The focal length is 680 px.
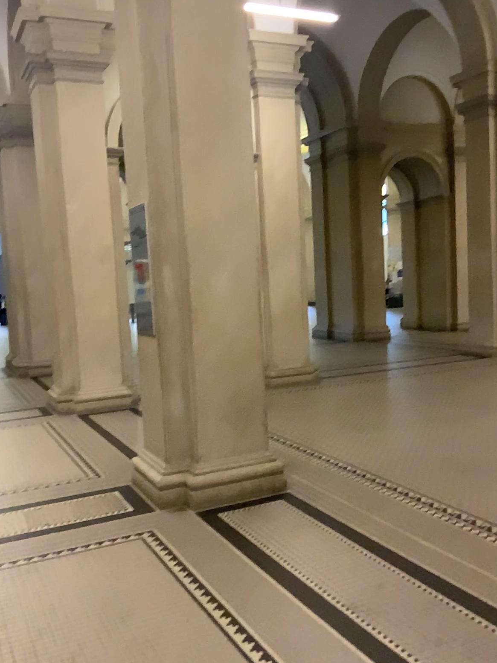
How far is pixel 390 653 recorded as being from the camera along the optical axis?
266cm

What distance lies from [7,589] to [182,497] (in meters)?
1.39

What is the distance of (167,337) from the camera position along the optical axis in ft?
15.6

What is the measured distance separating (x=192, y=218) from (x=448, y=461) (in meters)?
2.53

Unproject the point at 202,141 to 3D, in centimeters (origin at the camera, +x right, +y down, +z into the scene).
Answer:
(-31, -126, 453)

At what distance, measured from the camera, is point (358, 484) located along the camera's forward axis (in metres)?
4.69

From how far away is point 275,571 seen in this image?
3.49 metres

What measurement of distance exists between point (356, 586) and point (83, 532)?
68.6 inches

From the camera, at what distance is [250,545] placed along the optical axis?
3828 mm

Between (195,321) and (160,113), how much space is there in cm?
139

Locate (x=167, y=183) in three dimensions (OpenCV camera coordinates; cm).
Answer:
(-54, -98, 453)

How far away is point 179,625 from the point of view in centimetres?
299

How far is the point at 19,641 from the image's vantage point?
2932 millimetres

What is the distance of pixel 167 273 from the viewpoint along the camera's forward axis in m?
4.67

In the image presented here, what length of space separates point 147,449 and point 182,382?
0.59 m

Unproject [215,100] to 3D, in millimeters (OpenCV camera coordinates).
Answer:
(-224, -1544, 4541)

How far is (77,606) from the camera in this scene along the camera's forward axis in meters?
3.22
